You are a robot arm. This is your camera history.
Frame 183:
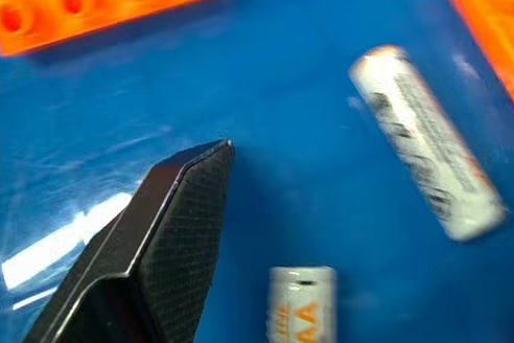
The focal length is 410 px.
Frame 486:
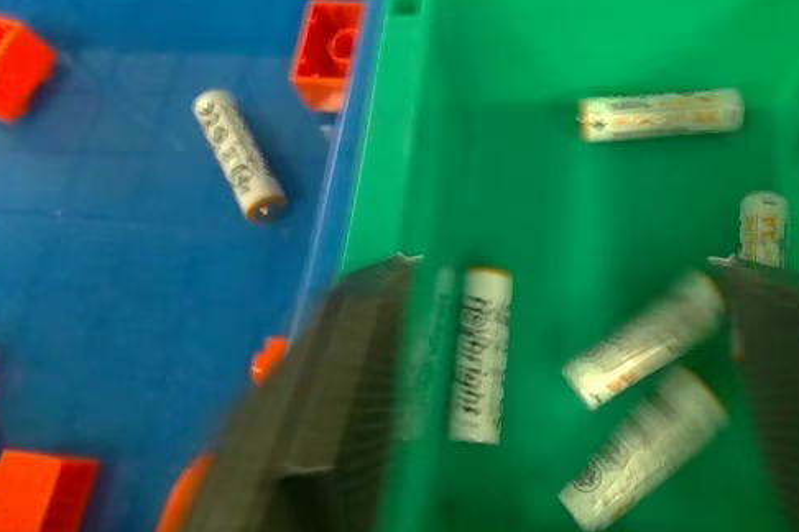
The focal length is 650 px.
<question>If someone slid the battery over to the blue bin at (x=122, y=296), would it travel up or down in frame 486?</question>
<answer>Down.</answer>
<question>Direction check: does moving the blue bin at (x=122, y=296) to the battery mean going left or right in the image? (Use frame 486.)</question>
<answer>Right.</answer>
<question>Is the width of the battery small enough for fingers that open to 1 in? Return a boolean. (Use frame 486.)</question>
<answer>True</answer>
